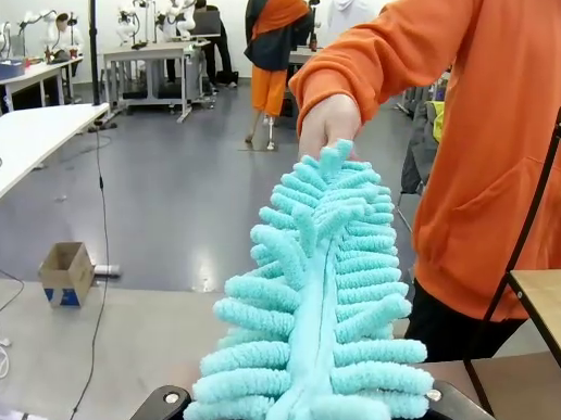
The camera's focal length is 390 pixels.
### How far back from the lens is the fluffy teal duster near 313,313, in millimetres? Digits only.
115

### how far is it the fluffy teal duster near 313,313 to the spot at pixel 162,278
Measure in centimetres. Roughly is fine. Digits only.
195

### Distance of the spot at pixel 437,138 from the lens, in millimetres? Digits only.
2175

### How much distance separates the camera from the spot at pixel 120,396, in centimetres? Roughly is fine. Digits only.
130

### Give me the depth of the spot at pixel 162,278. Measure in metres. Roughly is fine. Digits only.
1.94

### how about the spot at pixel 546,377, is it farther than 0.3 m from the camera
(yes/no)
yes

